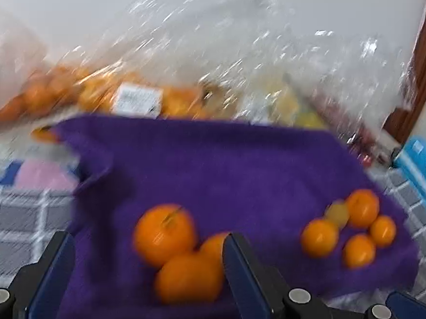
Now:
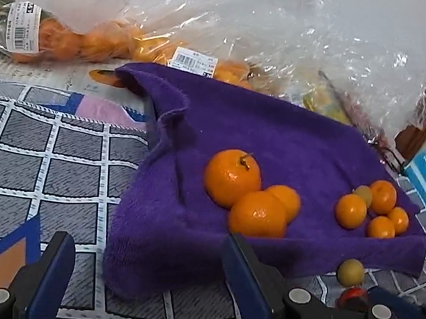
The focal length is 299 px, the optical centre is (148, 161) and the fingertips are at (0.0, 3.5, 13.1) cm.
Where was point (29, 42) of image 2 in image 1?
out of view
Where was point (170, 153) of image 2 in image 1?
[85, 228]
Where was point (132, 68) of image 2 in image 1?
[63, 128]
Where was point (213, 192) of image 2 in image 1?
[141, 256]
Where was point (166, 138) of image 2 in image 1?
[77, 214]
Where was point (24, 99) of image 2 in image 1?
out of view
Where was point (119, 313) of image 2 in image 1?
out of view
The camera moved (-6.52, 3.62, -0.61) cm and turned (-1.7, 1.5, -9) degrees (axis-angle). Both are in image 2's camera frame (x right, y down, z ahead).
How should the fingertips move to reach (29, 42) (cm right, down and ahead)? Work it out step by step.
Match in image 1: out of view, so can't triangulate
Estimated depth ≈ 26.9 cm
Right of the camera ≈ -12.1 cm
Down from the camera ≈ -12.1 cm
Offset = (right, down, depth) − fingertips = (-12.1, -12.1, 26.9) − (0.0, 3.5, 13.1) = (-12.1, -15.6, 13.8) cm
Between the fingers? no
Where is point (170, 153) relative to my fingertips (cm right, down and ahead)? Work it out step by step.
Match in image 1: (85, 228)
Lens distortion: small
With the camera's turn undone = (85, 228) rotated by (1.7, -1.5, 9) degrees = (68, 208)
Disparity in x = 68 − 170 = -102 px
Pixels from centre = 68 − 148 = -80 px
Depth = (focal length × move right − pixels from centre × move ahead) / disparity = (299 × (-6.52) − (-80) × (-0.61)) / (-102) = (-1949.48 − 48.8) / (-102) = -1998.28 / (-102) = 19.6 cm
Right of the camera = (x − centre x) × depth / focal length = (170 − 148) × 19.6 / 299 = 1.4 cm
Down from the camera = (y − centre y) × depth / focal length = (153 − 161) × 19.6 / 299 = -0.5 cm
Offset = (right, down, depth) − fingertips = (1.4, -0.5, 19.6) − (0.0, 3.5, 13.1) = (1.4, -4.0, 6.5) cm
Between the fingers? no
